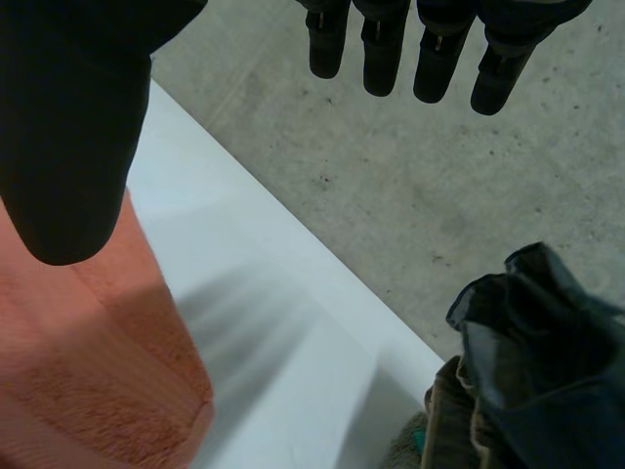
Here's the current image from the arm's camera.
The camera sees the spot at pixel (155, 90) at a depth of 24.2 in.
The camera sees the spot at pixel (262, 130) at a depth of 24.0 in.
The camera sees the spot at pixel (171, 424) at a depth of 7.8 in.
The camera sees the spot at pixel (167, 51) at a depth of 25.0 in.
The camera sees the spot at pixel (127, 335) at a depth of 8.7 in.
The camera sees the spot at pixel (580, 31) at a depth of 18.4 in.
